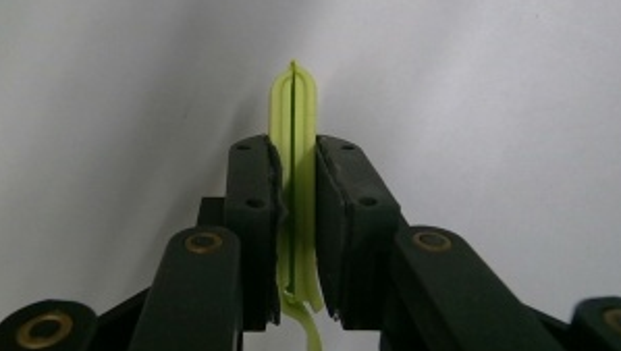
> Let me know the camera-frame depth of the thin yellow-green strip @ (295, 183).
100 millimeters.
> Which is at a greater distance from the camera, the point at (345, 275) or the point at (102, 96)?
The point at (102, 96).
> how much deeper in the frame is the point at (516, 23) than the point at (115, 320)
72 millimeters.
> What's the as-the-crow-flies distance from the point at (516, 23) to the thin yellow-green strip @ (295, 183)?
84 millimeters.
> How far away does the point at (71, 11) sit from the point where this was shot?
132 millimeters.
